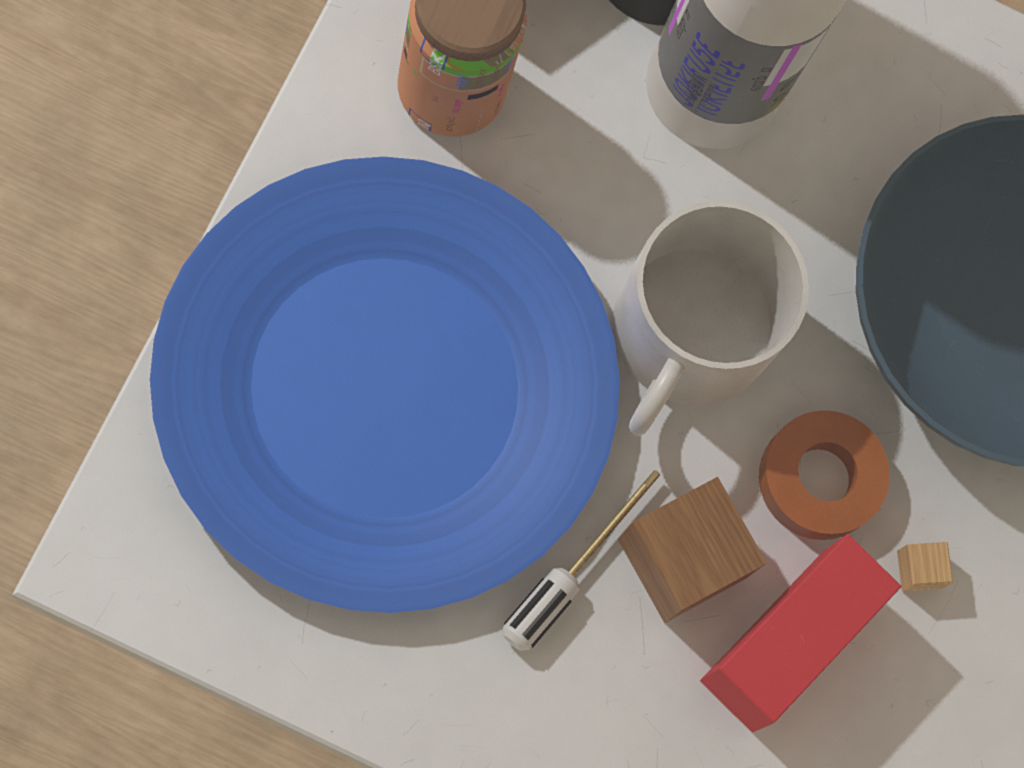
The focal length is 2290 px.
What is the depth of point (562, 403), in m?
1.209
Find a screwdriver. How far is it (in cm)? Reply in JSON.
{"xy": [559, 587], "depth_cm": 117.8}
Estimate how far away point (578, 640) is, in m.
1.191
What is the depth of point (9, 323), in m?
2.101
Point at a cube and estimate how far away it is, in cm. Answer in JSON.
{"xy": [925, 566], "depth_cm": 119.8}
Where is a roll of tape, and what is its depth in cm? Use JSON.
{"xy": [849, 450], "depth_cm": 121.2}
